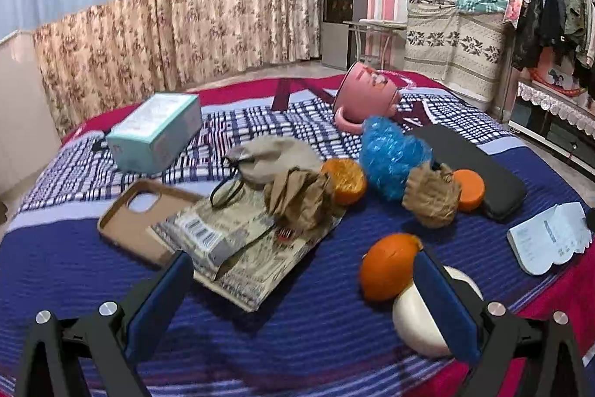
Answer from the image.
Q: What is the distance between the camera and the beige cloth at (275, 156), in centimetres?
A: 25.0 centimetres
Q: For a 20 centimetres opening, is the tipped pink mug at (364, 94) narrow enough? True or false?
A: true
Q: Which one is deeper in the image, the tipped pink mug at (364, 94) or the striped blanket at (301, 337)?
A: the tipped pink mug
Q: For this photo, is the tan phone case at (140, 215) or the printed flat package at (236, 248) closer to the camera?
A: the printed flat package
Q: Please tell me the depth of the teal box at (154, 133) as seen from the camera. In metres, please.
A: 0.240 metres
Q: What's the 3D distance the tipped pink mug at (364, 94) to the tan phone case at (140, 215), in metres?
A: 0.274 metres
